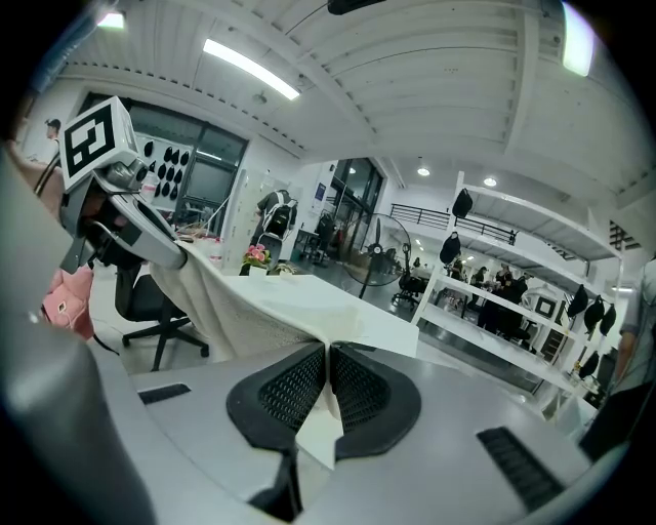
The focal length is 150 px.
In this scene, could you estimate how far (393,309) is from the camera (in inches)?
90.56

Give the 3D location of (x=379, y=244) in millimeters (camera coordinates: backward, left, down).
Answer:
(-1585, -538, -225)

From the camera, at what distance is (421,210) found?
636.4 cm

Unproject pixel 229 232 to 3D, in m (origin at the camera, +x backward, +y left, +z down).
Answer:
(-2.453, 1.777, -0.599)

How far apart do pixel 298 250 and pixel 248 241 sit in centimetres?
125.1

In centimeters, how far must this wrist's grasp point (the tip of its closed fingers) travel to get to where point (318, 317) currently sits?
42.0

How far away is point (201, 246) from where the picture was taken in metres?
2.133

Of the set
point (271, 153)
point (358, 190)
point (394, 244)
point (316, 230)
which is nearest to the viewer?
point (394, 244)

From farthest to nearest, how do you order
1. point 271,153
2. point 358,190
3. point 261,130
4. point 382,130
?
1. point 358,190
2. point 271,153
3. point 261,130
4. point 382,130

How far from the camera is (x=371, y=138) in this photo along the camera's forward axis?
199.3 centimetres

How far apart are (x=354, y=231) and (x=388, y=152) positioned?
1.582 meters

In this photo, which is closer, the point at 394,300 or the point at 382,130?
the point at 382,130

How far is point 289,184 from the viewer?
2971mm

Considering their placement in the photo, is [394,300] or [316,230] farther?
[316,230]

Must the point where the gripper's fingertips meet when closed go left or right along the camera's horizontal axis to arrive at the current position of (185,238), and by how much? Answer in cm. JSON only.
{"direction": "left", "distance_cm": 108.8}

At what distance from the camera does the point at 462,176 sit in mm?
1015

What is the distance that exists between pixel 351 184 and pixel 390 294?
4159 millimetres

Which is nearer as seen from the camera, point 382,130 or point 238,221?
point 382,130

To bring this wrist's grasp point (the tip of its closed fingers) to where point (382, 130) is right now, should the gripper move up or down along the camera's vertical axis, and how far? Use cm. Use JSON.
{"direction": "up", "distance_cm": 212.8}

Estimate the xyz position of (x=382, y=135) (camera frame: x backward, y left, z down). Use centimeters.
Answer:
(-197.8, -86.3, -208.3)

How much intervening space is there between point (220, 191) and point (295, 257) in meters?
2.182

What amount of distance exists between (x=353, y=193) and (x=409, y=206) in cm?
326.4

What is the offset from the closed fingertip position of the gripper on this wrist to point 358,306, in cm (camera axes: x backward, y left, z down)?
(-62.1, -14.8, 14.1)

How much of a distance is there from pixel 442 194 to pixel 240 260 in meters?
8.011

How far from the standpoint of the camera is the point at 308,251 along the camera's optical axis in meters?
4.360

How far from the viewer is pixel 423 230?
20.891 ft

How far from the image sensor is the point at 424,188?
6.207 meters
